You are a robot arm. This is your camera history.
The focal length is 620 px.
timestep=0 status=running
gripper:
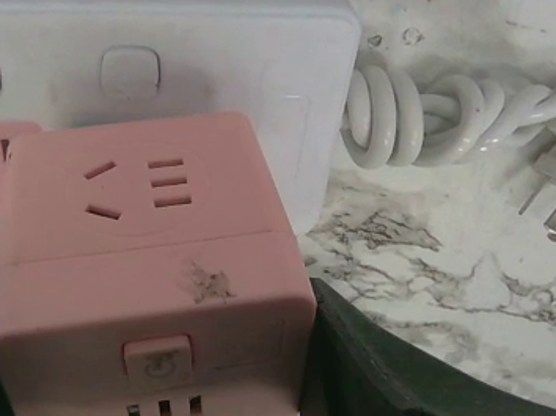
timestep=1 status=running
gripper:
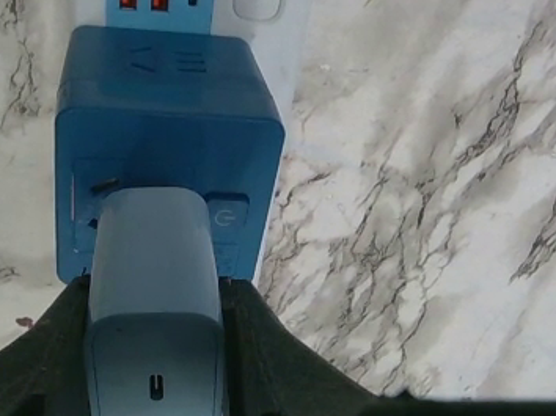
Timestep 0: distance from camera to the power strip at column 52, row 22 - 15 centimetres
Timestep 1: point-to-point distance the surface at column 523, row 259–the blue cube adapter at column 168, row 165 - 24 centimetres
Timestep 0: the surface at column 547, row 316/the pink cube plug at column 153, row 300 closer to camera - the pink cube plug at column 153, row 300
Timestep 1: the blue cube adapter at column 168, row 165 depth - 16 centimetres
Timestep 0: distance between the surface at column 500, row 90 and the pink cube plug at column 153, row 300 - 14 centimetres
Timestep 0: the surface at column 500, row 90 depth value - 20 centimetres
